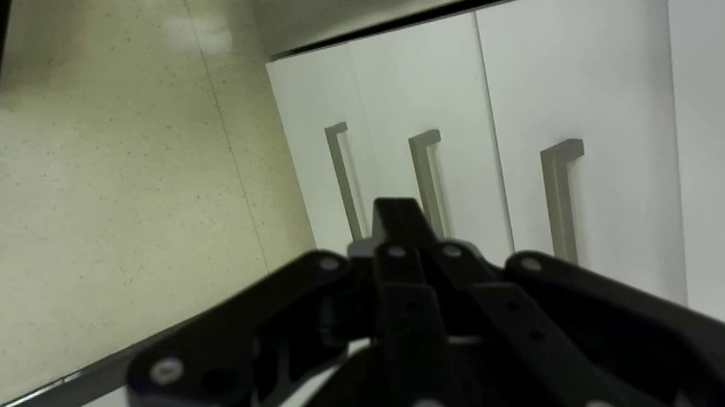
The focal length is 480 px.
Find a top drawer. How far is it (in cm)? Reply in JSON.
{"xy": [609, 104], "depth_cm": 34.1}
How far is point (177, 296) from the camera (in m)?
1.014
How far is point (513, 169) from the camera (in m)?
0.437
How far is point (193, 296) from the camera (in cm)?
102.8
